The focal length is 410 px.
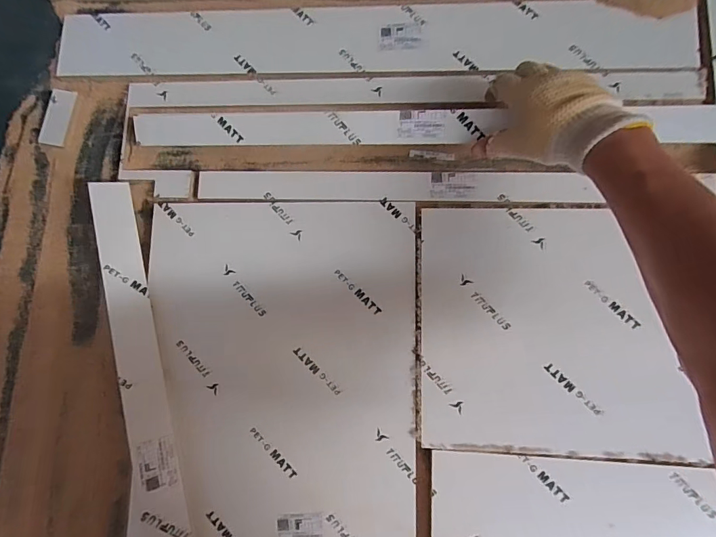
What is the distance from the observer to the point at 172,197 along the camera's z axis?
0.550m

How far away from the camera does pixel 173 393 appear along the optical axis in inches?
19.57

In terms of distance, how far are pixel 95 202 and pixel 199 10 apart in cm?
31.5

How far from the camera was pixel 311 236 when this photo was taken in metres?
0.533

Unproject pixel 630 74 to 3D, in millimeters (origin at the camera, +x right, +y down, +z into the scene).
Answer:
(338, -242, 540)

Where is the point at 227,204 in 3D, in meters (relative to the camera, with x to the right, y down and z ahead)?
(-0.176, -0.086, 0.547)

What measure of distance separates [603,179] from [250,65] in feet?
1.516

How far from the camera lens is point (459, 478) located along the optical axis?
482 mm

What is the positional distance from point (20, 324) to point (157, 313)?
220 millimetres

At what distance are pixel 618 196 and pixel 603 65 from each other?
10.45 inches

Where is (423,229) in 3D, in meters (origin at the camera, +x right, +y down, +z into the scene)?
(0.082, -0.049, 0.527)

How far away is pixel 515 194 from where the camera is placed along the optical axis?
0.527 meters

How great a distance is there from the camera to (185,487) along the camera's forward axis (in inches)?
18.83

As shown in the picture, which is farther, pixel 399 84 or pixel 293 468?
pixel 399 84

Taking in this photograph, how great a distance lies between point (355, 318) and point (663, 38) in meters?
0.525

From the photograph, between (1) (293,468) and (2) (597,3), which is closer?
(1) (293,468)

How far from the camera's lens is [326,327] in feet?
1.699

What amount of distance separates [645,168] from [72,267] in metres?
0.676

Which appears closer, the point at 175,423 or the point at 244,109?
the point at 175,423

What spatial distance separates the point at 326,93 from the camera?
559mm

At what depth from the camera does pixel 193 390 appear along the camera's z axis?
0.503 metres
